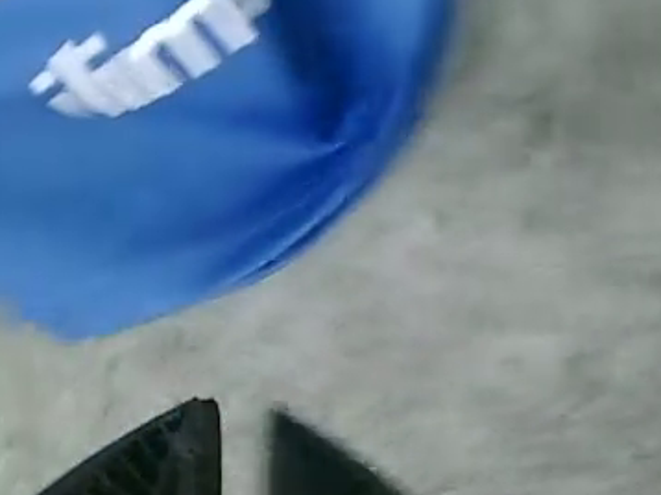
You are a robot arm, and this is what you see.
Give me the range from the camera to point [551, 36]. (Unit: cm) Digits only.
19.7

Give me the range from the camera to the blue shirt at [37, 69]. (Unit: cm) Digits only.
19.0

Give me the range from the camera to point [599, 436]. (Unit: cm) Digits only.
23.8

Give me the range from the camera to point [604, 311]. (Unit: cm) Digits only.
22.3

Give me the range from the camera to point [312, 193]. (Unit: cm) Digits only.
20.2

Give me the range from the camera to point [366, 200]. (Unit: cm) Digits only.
20.9

